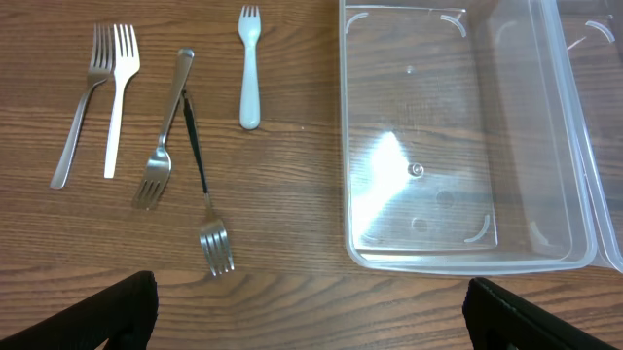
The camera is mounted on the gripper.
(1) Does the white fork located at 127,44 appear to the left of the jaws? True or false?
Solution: True.
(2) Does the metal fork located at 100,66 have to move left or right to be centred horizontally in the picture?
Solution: Right.
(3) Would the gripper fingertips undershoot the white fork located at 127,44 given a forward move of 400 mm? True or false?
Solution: False.
